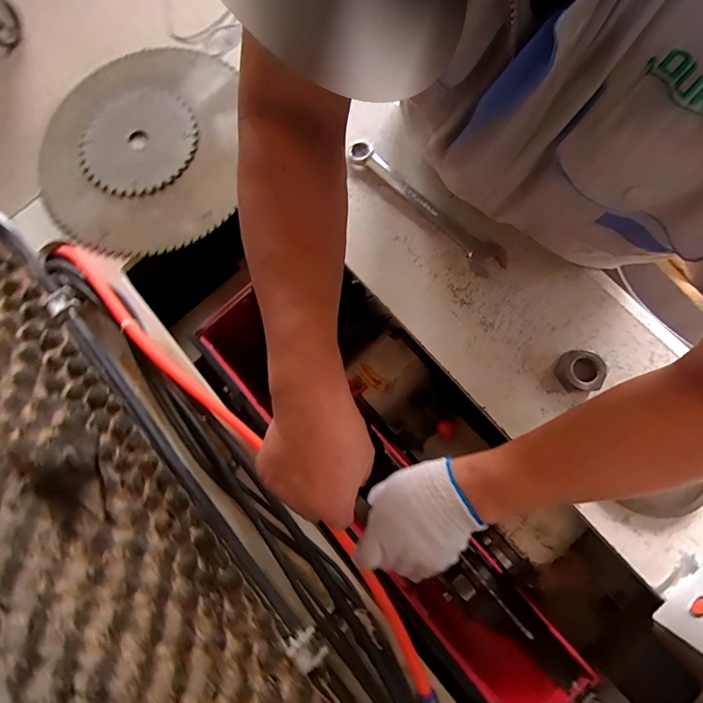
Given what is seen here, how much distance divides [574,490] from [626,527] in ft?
0.468

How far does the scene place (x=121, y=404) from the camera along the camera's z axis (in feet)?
1.561

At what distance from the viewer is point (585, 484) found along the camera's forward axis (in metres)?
0.344

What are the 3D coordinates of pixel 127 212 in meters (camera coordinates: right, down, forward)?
(-0.309, -0.192, 0.548)

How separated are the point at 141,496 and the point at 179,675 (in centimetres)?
17.4

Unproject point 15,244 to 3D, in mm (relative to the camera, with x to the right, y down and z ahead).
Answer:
(-451, -143, 535)

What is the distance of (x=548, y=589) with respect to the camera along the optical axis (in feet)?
1.790

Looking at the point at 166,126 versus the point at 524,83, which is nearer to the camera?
the point at 524,83

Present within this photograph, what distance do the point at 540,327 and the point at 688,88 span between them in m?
0.308

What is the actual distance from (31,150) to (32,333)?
88.19 inches

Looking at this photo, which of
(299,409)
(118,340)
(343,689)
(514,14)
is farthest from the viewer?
(118,340)

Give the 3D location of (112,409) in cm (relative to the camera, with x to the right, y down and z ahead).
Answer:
(-28.4, 6.9, 47.3)

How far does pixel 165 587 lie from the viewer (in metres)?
0.408

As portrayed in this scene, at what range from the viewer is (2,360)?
46.2cm

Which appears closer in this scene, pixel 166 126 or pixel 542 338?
pixel 542 338

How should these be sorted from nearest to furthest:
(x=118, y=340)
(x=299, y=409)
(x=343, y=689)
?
(x=299, y=409) < (x=343, y=689) < (x=118, y=340)

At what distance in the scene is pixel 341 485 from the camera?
302mm

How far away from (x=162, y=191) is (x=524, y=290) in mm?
503

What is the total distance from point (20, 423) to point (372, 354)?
0.456 meters

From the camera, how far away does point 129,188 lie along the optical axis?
1.814 feet

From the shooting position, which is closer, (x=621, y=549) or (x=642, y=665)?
(x=621, y=549)

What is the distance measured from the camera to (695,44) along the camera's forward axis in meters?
0.178

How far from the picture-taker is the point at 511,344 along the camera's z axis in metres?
0.475
